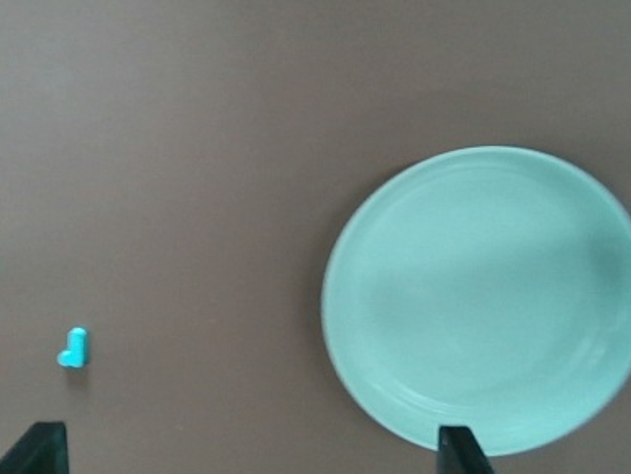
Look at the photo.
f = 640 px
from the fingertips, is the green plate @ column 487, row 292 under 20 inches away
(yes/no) Yes.
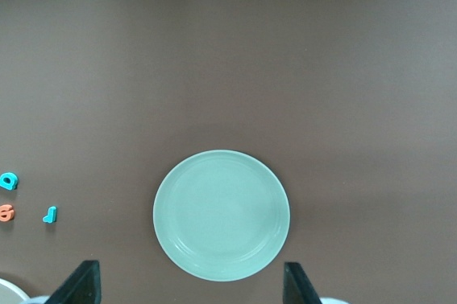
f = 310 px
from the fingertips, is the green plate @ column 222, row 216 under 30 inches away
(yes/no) Yes.
